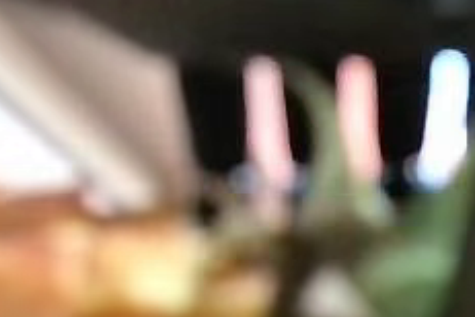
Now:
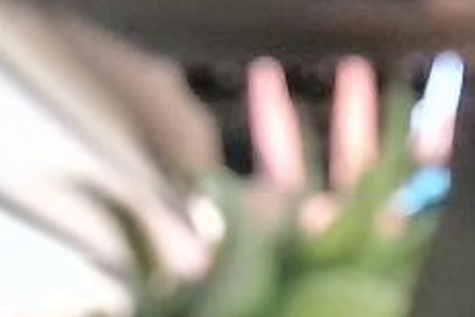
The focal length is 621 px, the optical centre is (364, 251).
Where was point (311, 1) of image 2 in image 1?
on the gripper
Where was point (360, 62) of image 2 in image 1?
on the gripper
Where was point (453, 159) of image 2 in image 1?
on the gripper
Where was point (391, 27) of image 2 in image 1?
on the gripper
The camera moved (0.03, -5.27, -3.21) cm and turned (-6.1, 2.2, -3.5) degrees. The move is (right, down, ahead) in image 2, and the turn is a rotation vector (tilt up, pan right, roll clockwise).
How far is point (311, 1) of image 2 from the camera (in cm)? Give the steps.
In image 1: it moves with the camera, so can't triangulate
Depth by eye: about 6.0 cm
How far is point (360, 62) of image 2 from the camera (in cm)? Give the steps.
In image 1: it moves with the camera, so can't triangulate
Depth by eye: about 7.3 cm
